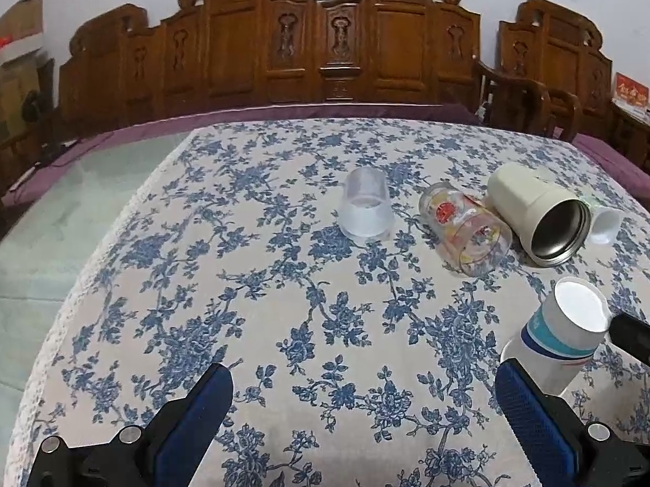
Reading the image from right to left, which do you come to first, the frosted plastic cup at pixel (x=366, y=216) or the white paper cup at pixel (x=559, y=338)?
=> The white paper cup.
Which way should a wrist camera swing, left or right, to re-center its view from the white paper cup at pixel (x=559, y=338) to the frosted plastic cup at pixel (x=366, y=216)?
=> Left.
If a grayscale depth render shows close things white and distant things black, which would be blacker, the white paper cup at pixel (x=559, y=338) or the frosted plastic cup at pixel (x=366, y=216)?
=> The frosted plastic cup.
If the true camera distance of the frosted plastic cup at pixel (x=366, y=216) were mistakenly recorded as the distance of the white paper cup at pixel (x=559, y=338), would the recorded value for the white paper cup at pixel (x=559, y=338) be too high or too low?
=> Too high.
